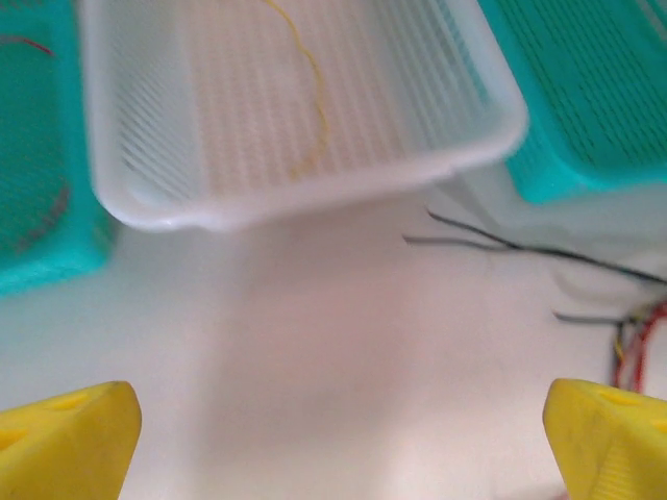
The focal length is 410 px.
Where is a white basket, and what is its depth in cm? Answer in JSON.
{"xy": [204, 119], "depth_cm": 36.3}
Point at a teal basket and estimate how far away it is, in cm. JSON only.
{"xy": [587, 59], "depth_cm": 40.5}
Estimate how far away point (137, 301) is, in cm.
31.1
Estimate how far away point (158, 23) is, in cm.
36.6
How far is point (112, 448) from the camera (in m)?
0.085
